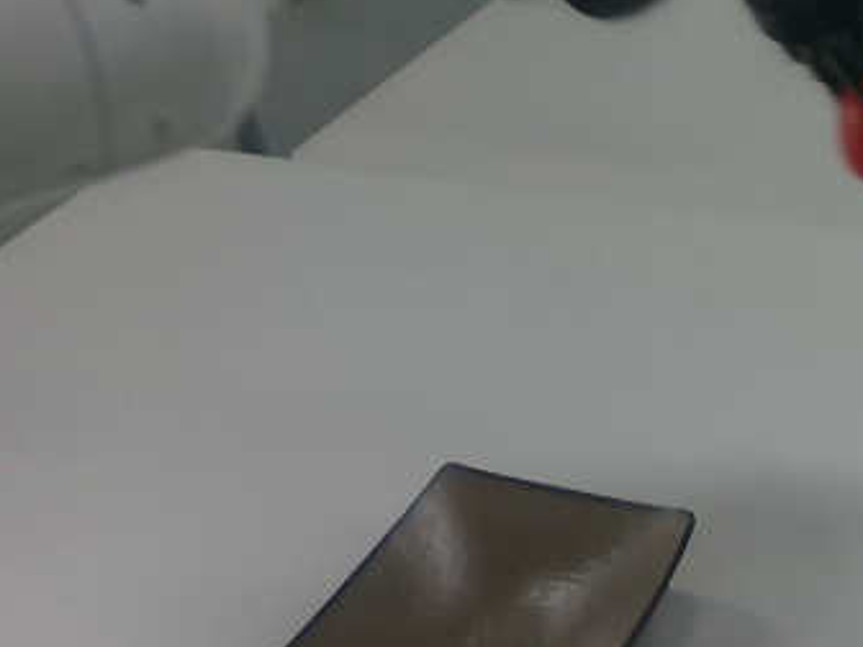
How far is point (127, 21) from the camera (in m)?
0.552
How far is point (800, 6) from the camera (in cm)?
81.6
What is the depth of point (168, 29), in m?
0.562
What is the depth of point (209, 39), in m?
0.575
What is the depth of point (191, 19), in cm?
56.8
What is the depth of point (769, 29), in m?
0.844
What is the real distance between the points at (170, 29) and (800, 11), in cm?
36.3
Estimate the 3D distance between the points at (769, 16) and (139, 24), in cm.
37.2
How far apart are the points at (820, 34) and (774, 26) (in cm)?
2.5
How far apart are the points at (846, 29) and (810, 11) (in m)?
0.025
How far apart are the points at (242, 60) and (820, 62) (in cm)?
40.9
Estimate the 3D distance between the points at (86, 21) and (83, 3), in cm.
0.7
